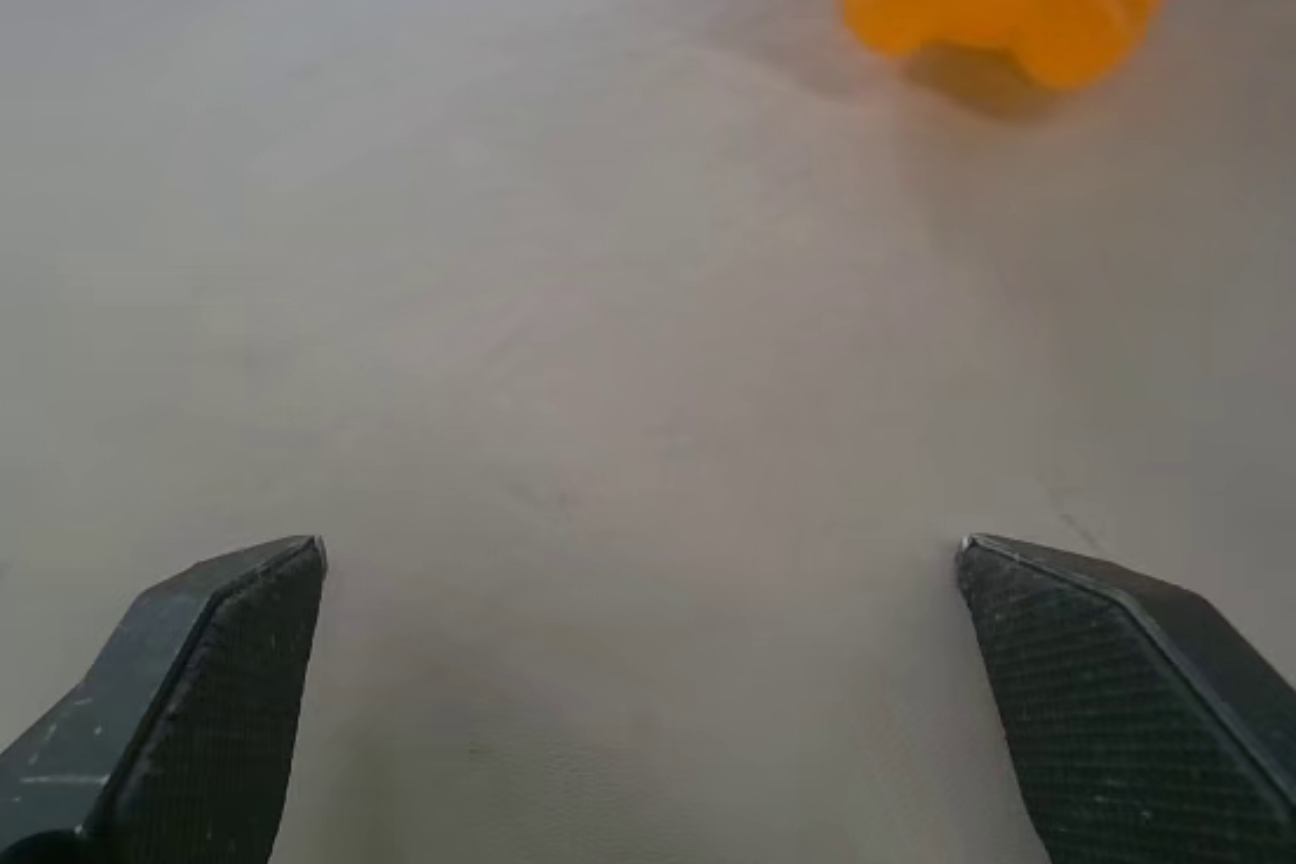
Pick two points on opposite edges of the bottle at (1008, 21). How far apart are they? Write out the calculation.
True span ~ 3.6 cm
Edge pixels: (846, 21), (1146, 21)
Apparent span = 1146 - 846 = 300 px
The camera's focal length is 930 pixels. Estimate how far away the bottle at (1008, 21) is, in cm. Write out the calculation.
Depth = focal length * true span / apparent span = 930 * 3.6 / 300 = 11.2 cm
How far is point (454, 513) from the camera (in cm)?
11.3
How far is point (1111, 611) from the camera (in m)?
0.073
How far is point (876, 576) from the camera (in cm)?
10.3
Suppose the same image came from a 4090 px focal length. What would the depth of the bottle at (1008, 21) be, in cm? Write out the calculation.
Depth = focal length * true span / apparent span = 4090 * 3.6 / 300 = 49.1 cm
